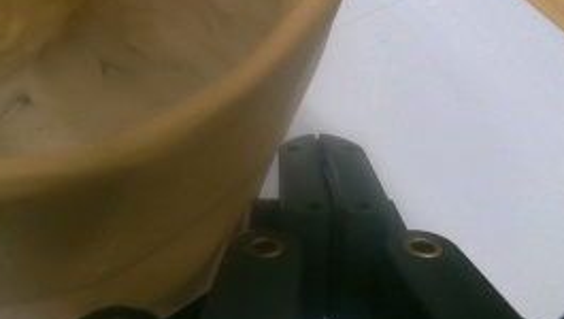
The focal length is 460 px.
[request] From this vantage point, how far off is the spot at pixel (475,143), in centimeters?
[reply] 15.9 cm.
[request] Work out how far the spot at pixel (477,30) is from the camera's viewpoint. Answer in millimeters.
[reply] 196 mm.
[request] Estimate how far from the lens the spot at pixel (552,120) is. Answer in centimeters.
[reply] 17.9 cm.
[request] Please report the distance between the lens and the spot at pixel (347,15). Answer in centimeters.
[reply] 17.5 cm.
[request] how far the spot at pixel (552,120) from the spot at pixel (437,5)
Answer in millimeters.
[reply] 66 mm.
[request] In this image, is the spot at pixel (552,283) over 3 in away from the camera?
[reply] Yep.
